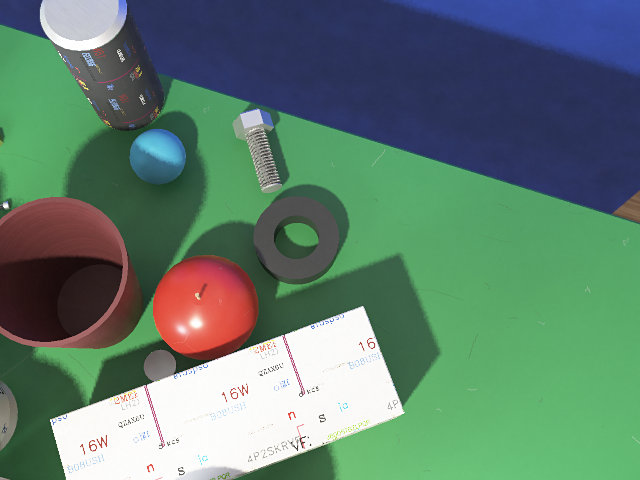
closer: the surface at (155, 48) or the coin at (159, 365):
coin at (159, 365)
deeper object, the box at (237, 409) vs the surface at (118, 285):
surface at (118, 285)
the bolt at (259, 146) range from camera (centimetres):
59.8
the can at (106, 59) depth from viewpoint (centimetres):
51.3
depth of the surface at (329, 82) (centimetres):
131.1
the can at (106, 59) to the coin at (159, 365) dist (centimetres):
21.0
the surface at (269, 196) depth value (centimetres):
60.9
depth of the surface at (130, 90) (centimetres):
56.1
